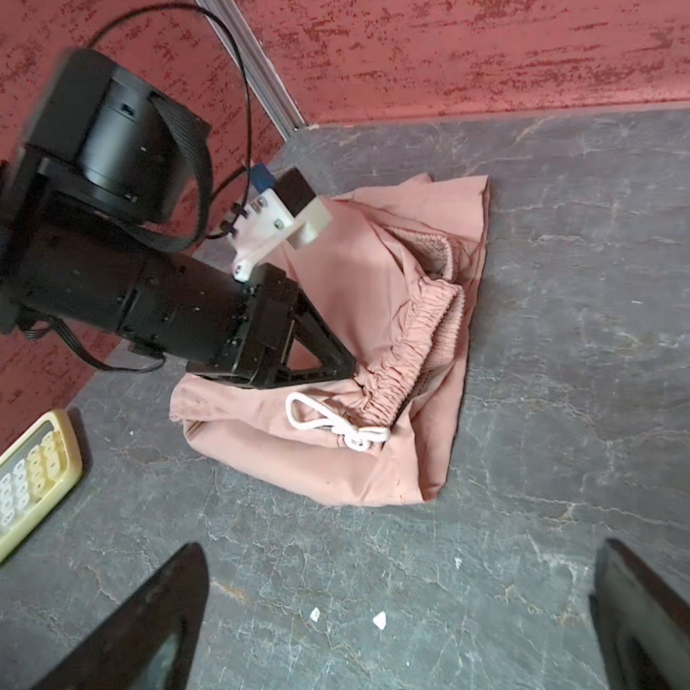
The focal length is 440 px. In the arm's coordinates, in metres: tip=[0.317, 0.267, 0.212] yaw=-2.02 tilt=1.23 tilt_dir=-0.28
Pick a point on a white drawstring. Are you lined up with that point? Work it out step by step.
White drawstring: pixel (332, 423)
Going straight down, the gripper lands at: (549, 665)
Error right in the picture ≈ -0.117 m
Error up in the picture ≈ 0.136 m
Picture right, in the arm's axes = (cos(yaw), sin(yaw)) = (cos(-2.02), sin(-2.02)) = (-0.434, -0.901)
Picture up, in the arm's axes = (-sin(yaw), cos(yaw)) = (0.901, -0.434)
Move = error right · picture right + error up · picture up = -0.117 · (-0.434, -0.901) + 0.136 · (0.901, -0.434) = (0.173, 0.046) m
Target = tip + move = (0.317, 0.267) + (0.173, 0.046) = (0.490, 0.313) m
Length of the move = √(0.173² + 0.046²) = 0.179 m
Lined up (within 0.02 m)? 0.179 ≥ 0.02, so no
